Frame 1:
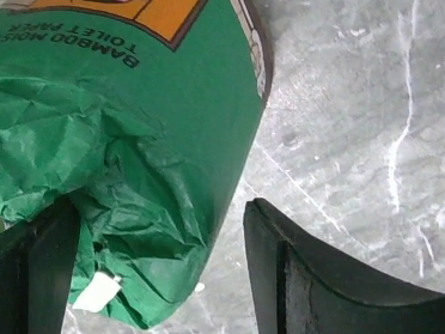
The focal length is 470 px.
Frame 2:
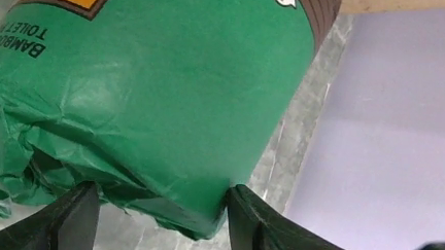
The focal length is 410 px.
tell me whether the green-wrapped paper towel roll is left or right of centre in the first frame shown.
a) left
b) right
a)
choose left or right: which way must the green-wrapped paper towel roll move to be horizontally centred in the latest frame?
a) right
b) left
a)
